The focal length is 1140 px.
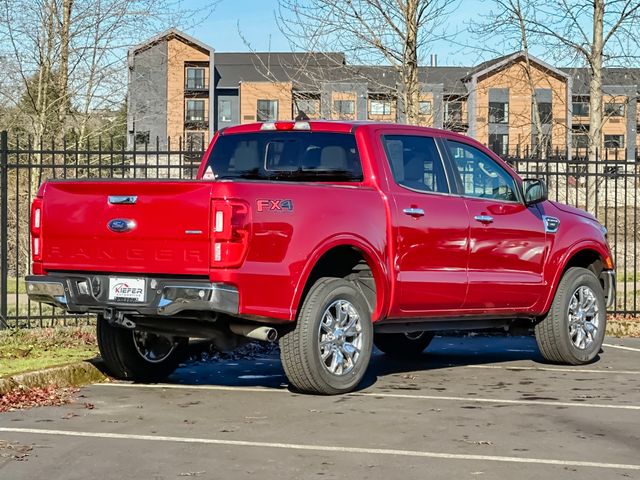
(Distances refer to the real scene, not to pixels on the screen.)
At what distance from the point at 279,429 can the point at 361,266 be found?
7.47ft

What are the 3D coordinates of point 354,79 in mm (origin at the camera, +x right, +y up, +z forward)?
(568, 2645, 18734)

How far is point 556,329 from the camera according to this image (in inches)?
415

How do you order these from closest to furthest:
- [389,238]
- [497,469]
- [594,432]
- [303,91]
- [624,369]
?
[497,469]
[594,432]
[389,238]
[624,369]
[303,91]

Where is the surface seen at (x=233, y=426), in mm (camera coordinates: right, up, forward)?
(-550, -1186, 7230)

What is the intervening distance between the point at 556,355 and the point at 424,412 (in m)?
3.20

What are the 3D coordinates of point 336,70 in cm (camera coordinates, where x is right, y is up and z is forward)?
(28, 286, 1916)

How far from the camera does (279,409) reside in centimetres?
791

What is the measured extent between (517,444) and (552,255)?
414 centimetres

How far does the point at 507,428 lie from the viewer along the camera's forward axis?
720 cm

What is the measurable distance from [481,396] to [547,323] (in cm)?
221

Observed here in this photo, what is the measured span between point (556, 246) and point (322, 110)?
32.7ft

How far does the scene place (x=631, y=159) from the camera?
240 feet

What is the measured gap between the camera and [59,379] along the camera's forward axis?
905 centimetres

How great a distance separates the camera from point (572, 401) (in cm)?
844

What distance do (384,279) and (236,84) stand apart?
233ft

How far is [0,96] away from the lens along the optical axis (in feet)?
74.8

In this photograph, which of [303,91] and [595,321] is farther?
[303,91]

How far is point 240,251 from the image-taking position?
25.3 ft

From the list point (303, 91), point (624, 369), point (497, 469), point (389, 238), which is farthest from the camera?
point (303, 91)

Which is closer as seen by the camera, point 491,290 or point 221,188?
point 221,188

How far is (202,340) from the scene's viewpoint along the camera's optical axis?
11.2 metres

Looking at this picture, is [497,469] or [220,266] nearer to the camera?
[497,469]
